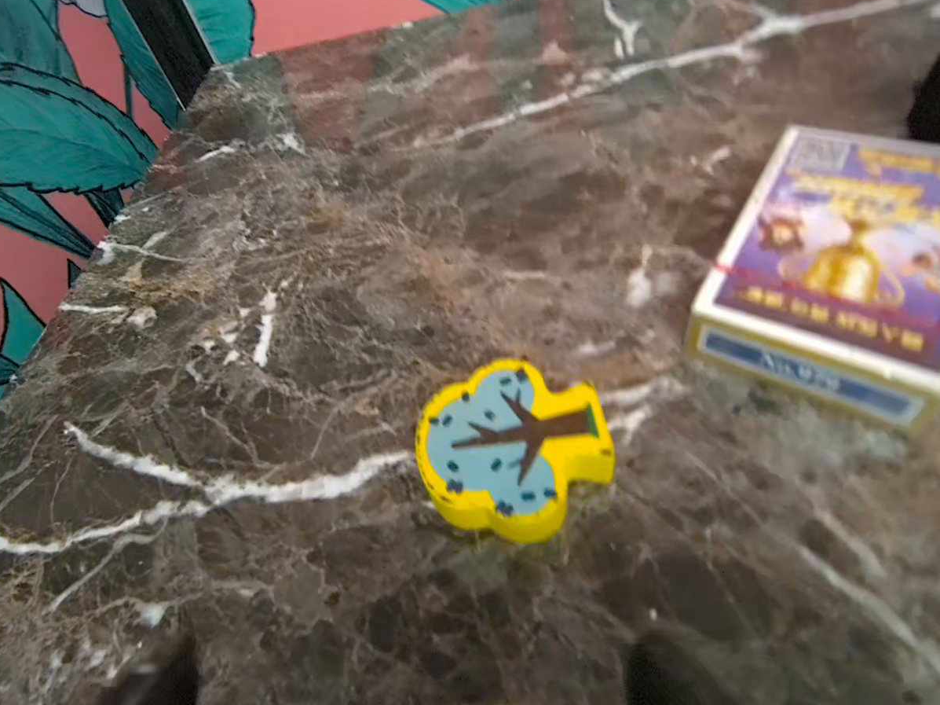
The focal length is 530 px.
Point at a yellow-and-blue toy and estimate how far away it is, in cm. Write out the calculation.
Location: (510, 438)
Edges: (431, 495), (602, 410)
Size in pixels = √((602 - 431)² + (495 - 410)²) = 191 px
True size ≈ 5.3 cm
Depth = focal length × true size / size in pixels = 530 × 5.3 / 191 = 14.7 cm
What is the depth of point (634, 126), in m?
0.239
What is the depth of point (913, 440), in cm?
13.8
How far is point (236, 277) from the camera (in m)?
0.254
